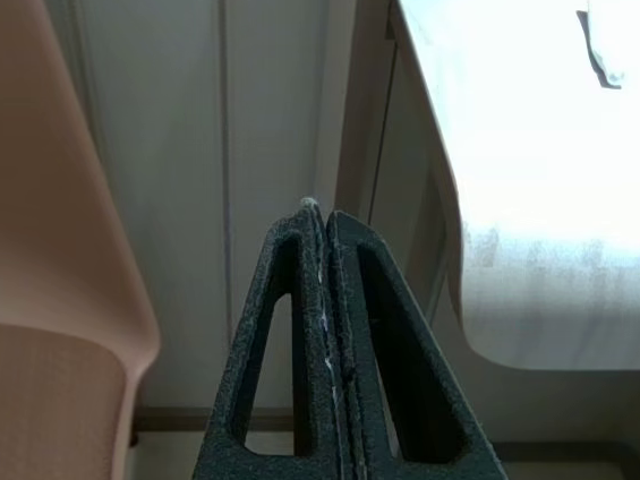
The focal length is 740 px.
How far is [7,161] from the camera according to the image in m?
0.54

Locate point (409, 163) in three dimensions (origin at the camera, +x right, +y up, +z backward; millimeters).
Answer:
(42, 36, -357)

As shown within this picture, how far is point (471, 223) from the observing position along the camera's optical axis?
10.21 inches

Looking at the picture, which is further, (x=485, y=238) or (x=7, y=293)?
(x=7, y=293)

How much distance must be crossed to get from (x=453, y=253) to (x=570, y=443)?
859 mm

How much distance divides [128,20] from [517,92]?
39.7 cm

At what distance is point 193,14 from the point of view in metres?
0.61

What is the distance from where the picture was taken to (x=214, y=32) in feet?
2.03

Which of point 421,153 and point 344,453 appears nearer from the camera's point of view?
point 344,453

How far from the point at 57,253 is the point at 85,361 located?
0.09m

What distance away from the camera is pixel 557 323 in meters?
0.27

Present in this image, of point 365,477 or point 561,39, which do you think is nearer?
point 365,477

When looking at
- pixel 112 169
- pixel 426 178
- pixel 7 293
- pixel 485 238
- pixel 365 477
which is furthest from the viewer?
pixel 112 169

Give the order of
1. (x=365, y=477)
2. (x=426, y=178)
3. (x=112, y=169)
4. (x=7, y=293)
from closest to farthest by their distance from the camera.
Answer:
(x=365, y=477), (x=426, y=178), (x=7, y=293), (x=112, y=169)

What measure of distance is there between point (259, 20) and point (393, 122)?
0.29 metres

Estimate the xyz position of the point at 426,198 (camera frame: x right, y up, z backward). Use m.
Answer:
(0.044, 0.017, -0.313)

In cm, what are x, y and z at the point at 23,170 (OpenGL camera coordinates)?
(-22.5, 5.3, -53.8)

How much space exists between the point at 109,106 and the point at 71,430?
301mm

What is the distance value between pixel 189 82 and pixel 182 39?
41 mm

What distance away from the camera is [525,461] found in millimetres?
1012

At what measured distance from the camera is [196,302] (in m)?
0.85

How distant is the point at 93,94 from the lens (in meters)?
0.65

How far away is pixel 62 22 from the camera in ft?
1.97
